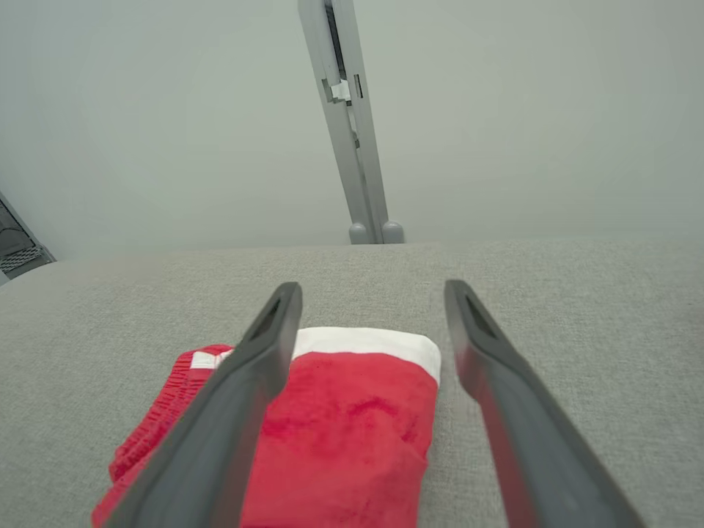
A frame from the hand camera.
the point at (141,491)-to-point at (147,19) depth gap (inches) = 21.2
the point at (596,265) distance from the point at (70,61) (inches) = 36.3
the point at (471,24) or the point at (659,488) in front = point at (659,488)
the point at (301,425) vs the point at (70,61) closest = point at (301,425)
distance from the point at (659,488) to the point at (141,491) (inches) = 8.9
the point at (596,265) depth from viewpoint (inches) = 12.2
